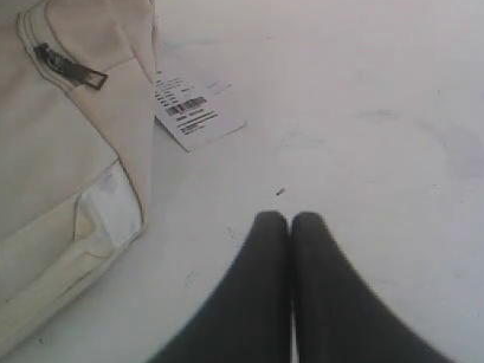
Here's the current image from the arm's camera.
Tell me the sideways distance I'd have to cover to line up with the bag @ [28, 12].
Approximately 11.8 cm left.

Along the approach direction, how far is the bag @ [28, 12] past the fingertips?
Estimated 17.7 cm.

